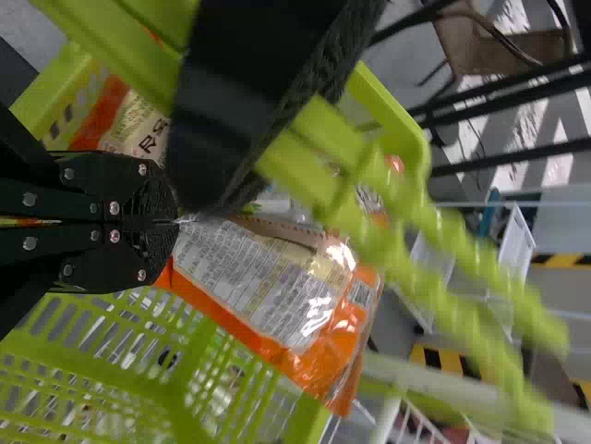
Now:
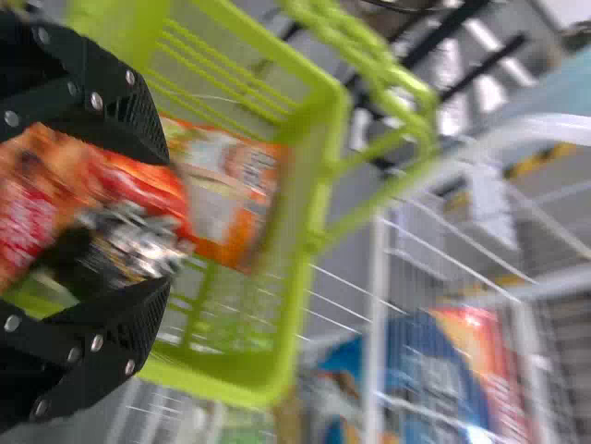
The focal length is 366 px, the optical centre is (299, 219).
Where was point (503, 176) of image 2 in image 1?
[534, 259]
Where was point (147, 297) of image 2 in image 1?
on the gripper
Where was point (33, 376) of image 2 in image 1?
on the gripper
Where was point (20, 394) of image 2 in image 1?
on the gripper
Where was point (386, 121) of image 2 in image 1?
[445, 151]
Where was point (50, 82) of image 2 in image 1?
on the gripper
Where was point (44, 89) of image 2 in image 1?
on the gripper
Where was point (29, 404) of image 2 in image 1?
on the gripper
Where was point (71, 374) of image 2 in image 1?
on the gripper
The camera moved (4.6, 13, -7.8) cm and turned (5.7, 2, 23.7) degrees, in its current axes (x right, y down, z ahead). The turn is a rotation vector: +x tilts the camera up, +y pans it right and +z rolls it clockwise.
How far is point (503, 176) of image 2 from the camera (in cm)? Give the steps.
In image 1: (534, 259)
Lens distortion: small
With the camera's turn undone = (534, 259) rotated by (-5.7, -2, -23.7) degrees = (521, 200)
Disparity in y = 200 − 176 = 24 px
Pixels from centre = 200 − 219 = -19 px
Depth = (focal length × move down − pixels from centre × move ahead) / disparity = (366 × 13 − (-19) × (-7.8)) / 24 = (4758 − 148.2) / 24 = 4609.8 / 24 = 192.1 cm
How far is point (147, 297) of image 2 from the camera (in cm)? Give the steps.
In image 1: it moves with the camera, so can't triangulate
Estimated depth ≈ 15.3 cm
